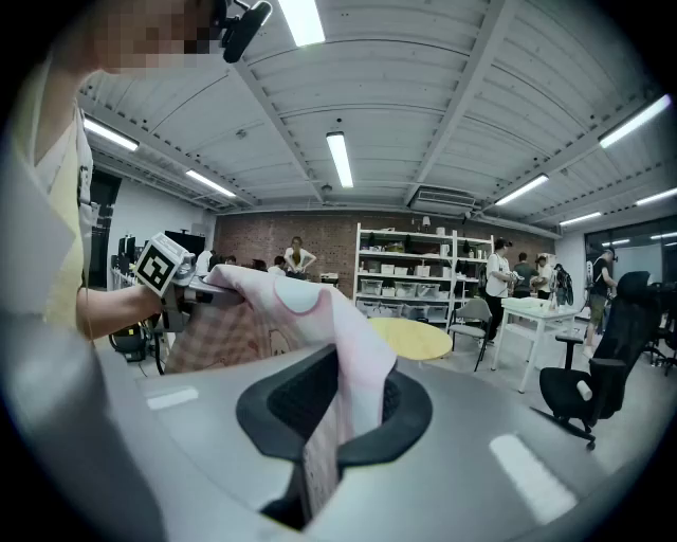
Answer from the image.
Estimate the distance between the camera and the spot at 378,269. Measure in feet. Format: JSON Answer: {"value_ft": 10.3}
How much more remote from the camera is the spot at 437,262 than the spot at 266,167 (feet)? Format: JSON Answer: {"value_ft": 2.1}
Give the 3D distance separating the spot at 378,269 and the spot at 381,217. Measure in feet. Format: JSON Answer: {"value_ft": 4.5}
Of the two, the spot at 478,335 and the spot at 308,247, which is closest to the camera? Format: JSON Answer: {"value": "spot at 478,335"}
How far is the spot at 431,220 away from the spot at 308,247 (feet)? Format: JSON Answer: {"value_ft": 10.1}
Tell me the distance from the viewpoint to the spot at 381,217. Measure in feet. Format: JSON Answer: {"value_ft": 12.0}
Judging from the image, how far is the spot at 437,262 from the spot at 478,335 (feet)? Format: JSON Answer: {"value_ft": 7.1}
